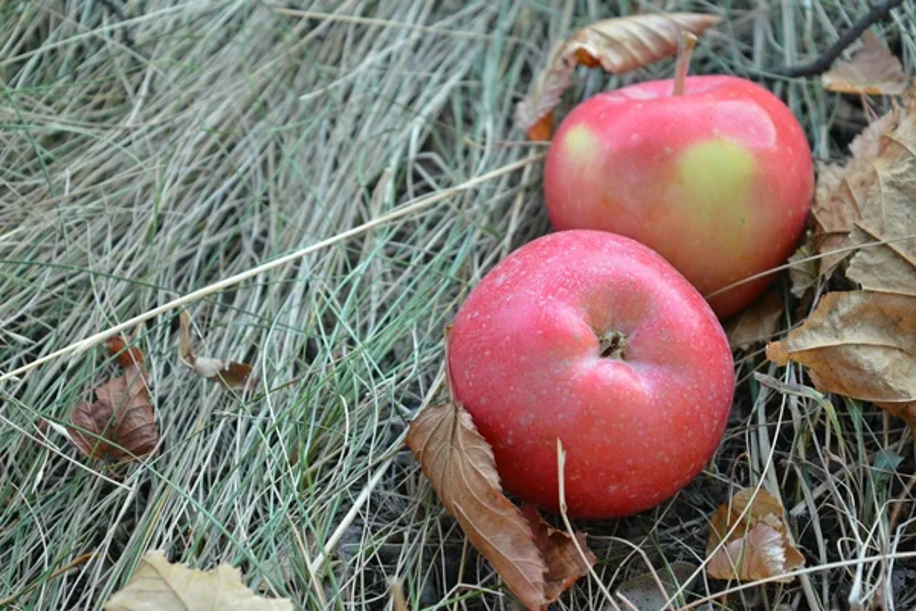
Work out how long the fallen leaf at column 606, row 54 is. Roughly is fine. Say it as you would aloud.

seven centimetres

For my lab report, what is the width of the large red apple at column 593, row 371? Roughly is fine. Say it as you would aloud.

seven centimetres

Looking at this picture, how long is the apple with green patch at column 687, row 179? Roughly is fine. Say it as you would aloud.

seven centimetres

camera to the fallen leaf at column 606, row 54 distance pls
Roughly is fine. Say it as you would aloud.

forty-four centimetres

